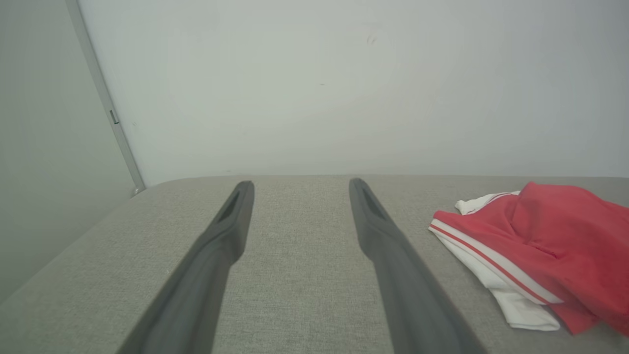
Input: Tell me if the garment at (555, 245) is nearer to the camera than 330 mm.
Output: yep
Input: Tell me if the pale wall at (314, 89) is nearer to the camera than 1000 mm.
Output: yep
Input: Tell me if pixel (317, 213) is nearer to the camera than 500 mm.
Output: yep
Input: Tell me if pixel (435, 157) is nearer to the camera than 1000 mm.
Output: yep
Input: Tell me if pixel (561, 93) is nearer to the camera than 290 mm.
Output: nope
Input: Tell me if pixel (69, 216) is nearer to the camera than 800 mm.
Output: yep
